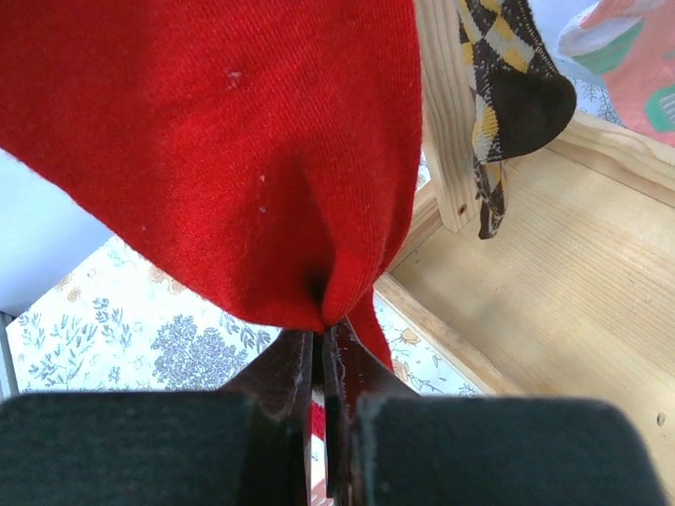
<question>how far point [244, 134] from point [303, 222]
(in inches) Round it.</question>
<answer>Around 1 inch, point to point.</answer>
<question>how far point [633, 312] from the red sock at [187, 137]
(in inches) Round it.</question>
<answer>Around 15 inches, point to point.</answer>
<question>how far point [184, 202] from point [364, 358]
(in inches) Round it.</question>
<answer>Around 2 inches, point to point.</answer>
